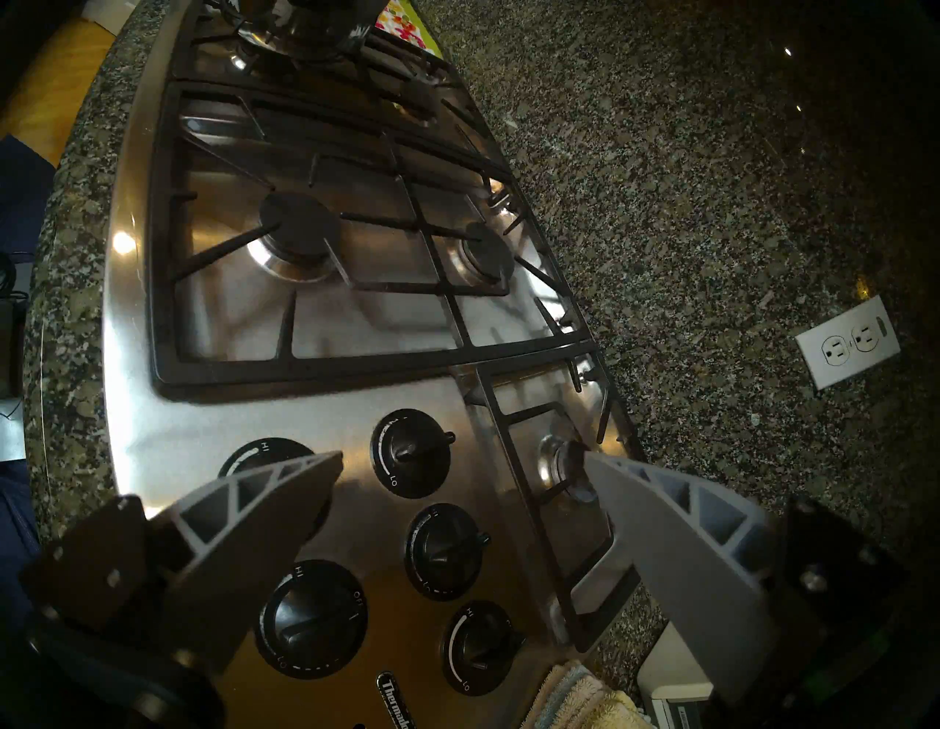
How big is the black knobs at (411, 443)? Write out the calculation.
Actual span ≈ 6.7 cm
Opposite edges: (402, 497), (418, 410)
Apparent span = √((418 - 402)² + (497 - 410)²) = 88 px
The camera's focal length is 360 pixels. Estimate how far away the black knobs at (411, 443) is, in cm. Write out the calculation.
Depth = focal length × actual span / apparent span = 360 × 6.7 / 88 = 27.4 cm
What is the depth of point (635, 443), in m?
0.449
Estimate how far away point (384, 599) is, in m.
0.216
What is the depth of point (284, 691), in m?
0.158
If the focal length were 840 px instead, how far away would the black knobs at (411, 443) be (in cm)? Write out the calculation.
Depth = focal length × actual span / apparent span = 840 × 6.7 / 88 = 64.0 cm
